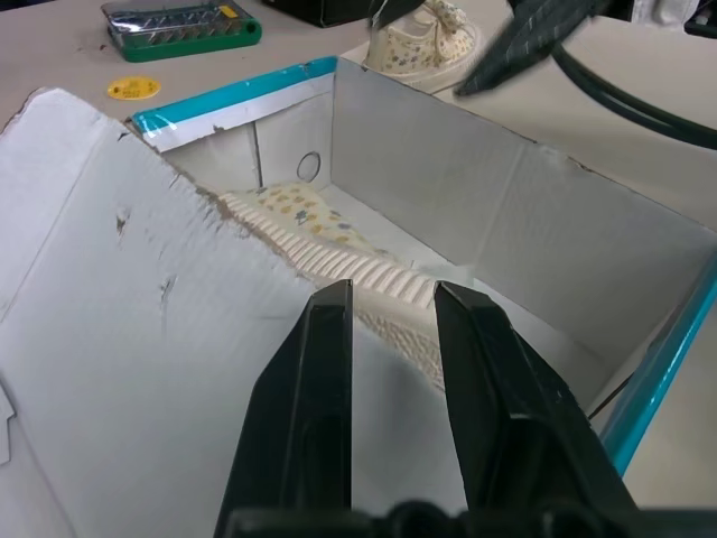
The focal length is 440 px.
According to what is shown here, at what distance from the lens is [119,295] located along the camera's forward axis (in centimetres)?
14.3

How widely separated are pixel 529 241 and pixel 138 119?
19.0 cm

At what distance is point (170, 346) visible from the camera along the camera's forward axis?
12.6 centimetres

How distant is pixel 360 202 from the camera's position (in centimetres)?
29.7

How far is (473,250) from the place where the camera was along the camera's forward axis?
0.822 feet

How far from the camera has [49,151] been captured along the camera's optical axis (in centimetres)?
16.9

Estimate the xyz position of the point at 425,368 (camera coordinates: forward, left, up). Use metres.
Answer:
(0.098, -0.015, -0.021)

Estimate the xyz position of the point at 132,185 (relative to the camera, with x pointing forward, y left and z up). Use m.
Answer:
(0.154, 0.079, 0.030)

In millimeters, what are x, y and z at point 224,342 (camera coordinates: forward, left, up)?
(117, 35, -19)

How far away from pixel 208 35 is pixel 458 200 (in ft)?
1.185

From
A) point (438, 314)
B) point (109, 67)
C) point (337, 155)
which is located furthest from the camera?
point (109, 67)

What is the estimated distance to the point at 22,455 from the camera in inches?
6.28

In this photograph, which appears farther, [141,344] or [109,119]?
[109,119]

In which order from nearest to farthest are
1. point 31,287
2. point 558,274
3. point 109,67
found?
1. point 31,287
2. point 558,274
3. point 109,67

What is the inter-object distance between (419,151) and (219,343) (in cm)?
17.1

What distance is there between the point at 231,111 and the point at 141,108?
20.3 centimetres

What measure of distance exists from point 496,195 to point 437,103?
0.184 feet

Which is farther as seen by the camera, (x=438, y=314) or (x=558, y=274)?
(x=558, y=274)

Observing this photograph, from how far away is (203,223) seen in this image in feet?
0.431

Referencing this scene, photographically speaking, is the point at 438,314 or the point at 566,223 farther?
the point at 566,223

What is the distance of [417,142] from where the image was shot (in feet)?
0.803

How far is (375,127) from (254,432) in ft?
0.744

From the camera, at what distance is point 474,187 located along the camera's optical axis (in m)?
0.232
